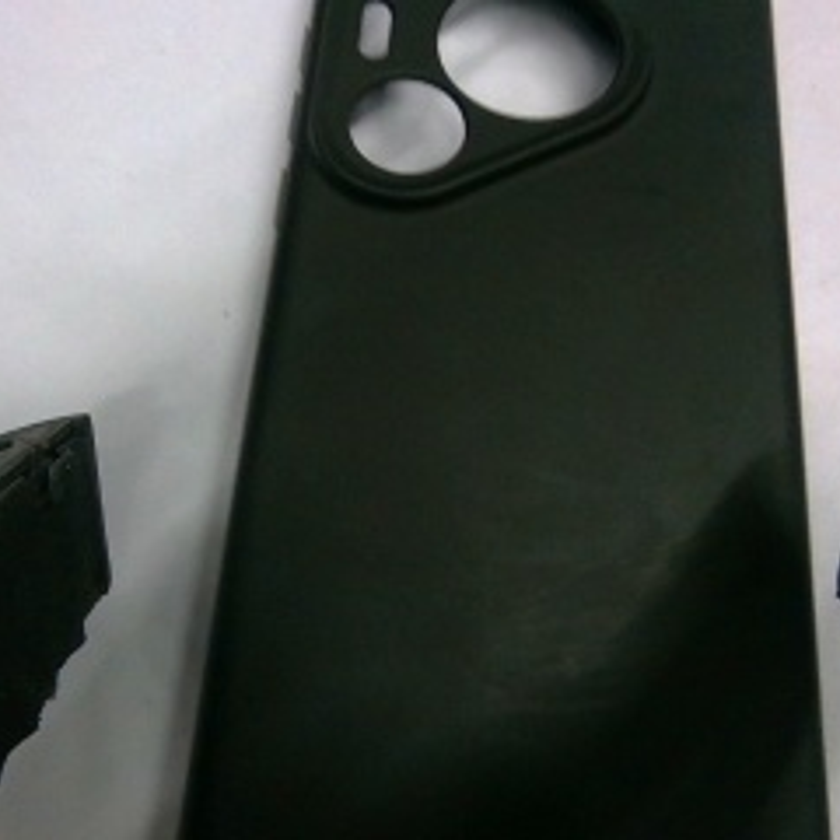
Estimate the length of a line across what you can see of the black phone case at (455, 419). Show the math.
True size ≈ 6.9 cm
Opposite edges: (250, 419), (796, 419)
Size in pixels = 796 - 250 = 546 px
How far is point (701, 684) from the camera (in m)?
0.086
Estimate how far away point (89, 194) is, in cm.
12.3
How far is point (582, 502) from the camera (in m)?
0.091
